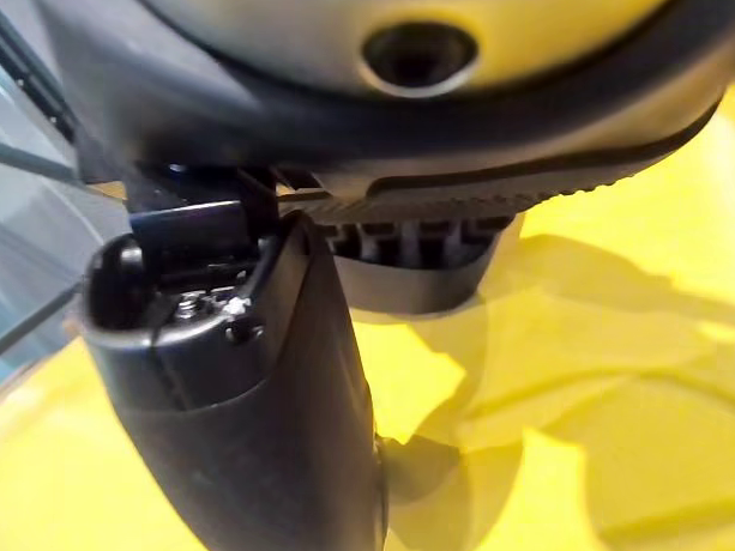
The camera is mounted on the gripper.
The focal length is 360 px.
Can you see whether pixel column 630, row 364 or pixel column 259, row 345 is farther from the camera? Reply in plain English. pixel column 630, row 364
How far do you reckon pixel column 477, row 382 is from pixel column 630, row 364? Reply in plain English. About 2.1 inches, straight-line.
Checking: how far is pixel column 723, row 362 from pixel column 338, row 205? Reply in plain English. Estimated: 5.4 inches.
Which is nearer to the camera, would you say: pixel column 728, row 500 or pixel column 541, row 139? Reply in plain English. Pretty sure it's pixel column 541, row 139.
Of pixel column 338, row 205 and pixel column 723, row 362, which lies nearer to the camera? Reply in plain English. Pixel column 338, row 205 sits closer.
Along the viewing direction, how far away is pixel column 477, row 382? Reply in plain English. Estimated at 5.1 inches.
